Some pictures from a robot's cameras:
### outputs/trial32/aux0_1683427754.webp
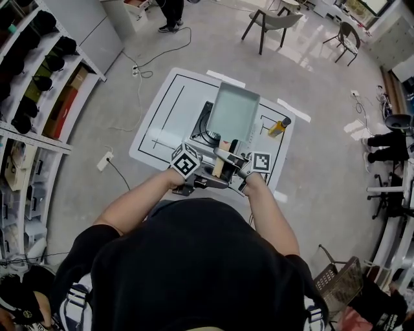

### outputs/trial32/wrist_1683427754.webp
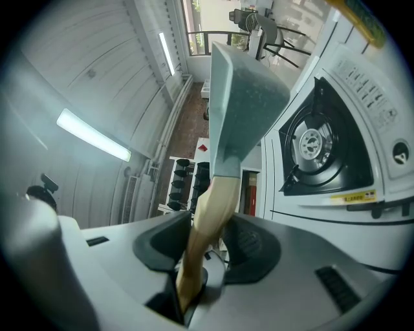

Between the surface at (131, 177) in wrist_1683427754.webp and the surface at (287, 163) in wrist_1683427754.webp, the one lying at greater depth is the surface at (131, 177) in wrist_1683427754.webp.
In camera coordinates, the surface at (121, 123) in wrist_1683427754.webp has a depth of 1.33 m.
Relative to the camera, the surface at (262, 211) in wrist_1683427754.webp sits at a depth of 0.43 m.
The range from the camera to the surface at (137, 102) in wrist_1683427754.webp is 1.56 m.
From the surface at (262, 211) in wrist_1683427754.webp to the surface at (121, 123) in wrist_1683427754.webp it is 2.26 m.
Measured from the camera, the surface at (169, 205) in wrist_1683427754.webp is 1.54 m away.
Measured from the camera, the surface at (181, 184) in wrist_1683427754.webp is 1.65 m away.
